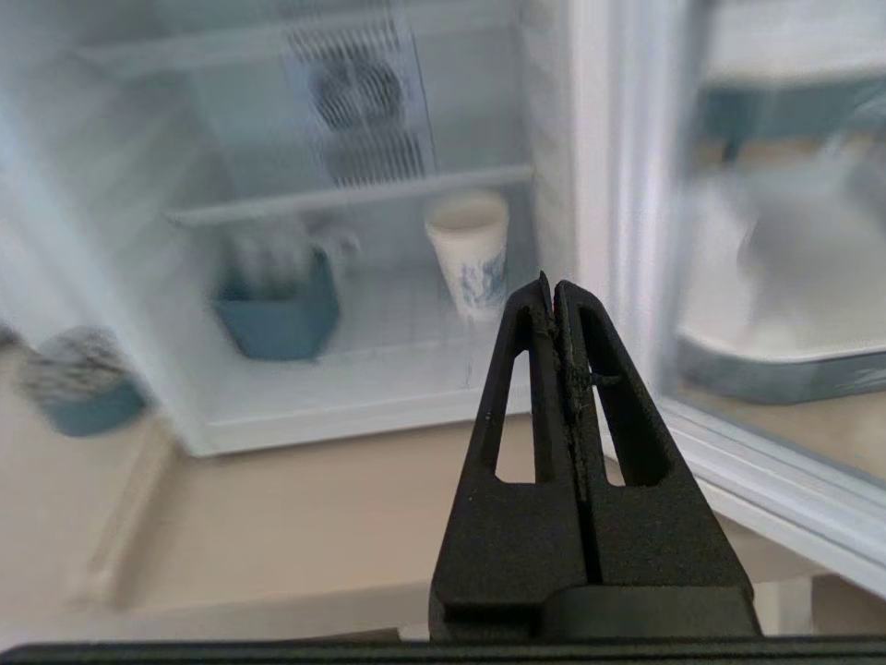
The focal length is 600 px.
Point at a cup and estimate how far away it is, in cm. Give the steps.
Location: (470, 252)
Edges: (436, 255), (506, 255)
Apparent size = 506 - 436 = 70 px
Physical size ~ 6.3 cm
Depth = focal length * physical size / apparent size = 600 * 6.3 / 70 = 54.0 cm
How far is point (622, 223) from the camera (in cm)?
35.8
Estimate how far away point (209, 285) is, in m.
0.537
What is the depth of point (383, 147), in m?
0.597
